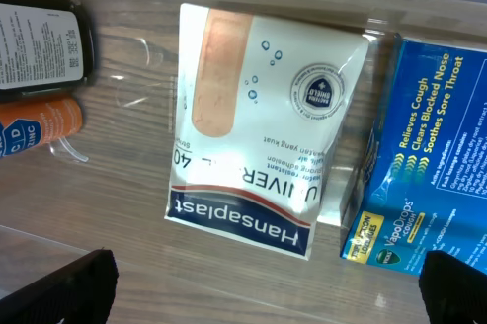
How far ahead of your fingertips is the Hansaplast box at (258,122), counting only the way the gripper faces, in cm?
The Hansaplast box at (258,122): 5.9 cm.
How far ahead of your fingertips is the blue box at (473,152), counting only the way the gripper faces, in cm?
The blue box at (473,152): 4.3 cm.
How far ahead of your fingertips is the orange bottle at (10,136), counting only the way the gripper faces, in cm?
The orange bottle at (10,136): 7.6 cm.
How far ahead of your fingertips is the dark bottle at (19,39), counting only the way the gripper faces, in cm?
The dark bottle at (19,39): 8.5 cm.
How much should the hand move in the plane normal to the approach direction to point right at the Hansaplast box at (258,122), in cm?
It's 0.3 cm left and 2.5 cm up in the gripper's frame.
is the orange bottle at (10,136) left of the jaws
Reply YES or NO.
YES.
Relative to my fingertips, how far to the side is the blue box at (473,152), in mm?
Estimate: 83 mm right.
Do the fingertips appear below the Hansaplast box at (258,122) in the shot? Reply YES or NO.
YES.
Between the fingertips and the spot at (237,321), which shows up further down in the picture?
In the picture, the spot at (237,321) appears further down.
